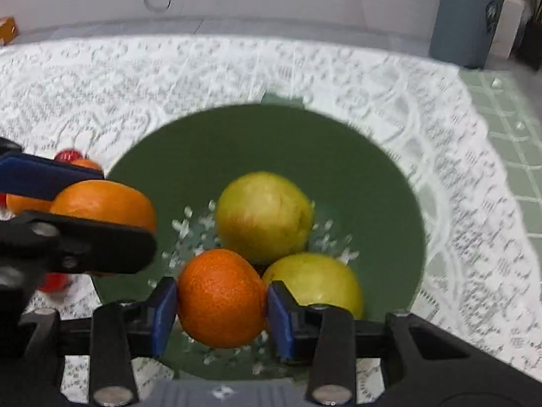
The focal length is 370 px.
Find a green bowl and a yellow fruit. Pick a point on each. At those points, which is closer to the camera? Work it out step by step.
Green bowl: at (368, 220), depth ≈ 24.4 cm
Yellow fruit: at (313, 279), depth ≈ 19.8 cm
Compare the depths: 19.8 < 24.4
Closer: yellow fruit
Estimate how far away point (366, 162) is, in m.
0.238
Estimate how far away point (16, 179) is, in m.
0.137
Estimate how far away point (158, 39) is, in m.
0.526
